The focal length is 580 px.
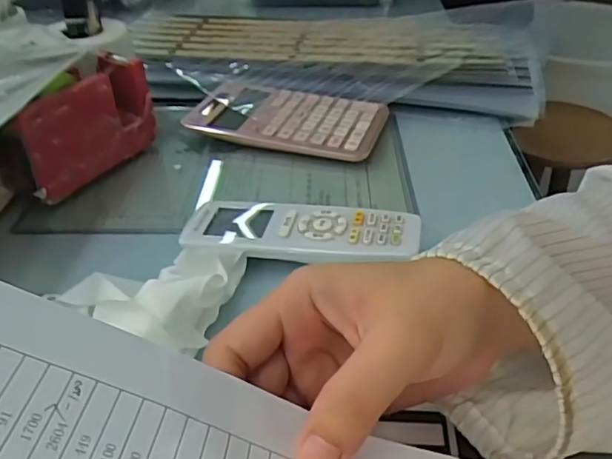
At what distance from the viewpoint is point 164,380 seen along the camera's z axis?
0.191m

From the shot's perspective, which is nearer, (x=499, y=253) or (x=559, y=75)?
(x=499, y=253)

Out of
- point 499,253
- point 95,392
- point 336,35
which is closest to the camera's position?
point 95,392

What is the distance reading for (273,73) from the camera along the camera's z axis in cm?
61.4

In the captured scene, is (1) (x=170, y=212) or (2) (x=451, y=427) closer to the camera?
(2) (x=451, y=427)

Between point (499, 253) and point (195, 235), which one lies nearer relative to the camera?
point (499, 253)

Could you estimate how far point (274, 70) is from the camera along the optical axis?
616 millimetres

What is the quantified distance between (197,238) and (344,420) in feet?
0.757

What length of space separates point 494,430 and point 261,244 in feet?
0.609

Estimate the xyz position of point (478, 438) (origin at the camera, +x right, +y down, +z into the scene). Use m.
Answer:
(0.075, 0.091, 0.250)

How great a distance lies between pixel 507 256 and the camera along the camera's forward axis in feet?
0.763

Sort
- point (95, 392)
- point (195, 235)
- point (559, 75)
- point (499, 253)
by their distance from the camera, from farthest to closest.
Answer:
point (559, 75) > point (195, 235) > point (499, 253) > point (95, 392)

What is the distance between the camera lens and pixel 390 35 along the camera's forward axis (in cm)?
67.9

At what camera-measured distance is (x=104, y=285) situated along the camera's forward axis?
345mm

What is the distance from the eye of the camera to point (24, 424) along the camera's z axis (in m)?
0.165

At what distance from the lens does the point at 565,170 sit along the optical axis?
3.912 ft

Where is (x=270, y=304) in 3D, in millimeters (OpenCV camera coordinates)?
(-14, 29, 220)

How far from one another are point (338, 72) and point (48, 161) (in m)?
0.302

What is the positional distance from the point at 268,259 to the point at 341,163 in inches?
5.73

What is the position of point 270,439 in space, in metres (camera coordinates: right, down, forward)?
(-0.012, 0.072, 0.197)

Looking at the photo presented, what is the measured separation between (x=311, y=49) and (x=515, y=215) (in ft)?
1.495

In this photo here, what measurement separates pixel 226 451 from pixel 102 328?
2.29 inches

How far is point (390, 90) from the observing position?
565 millimetres
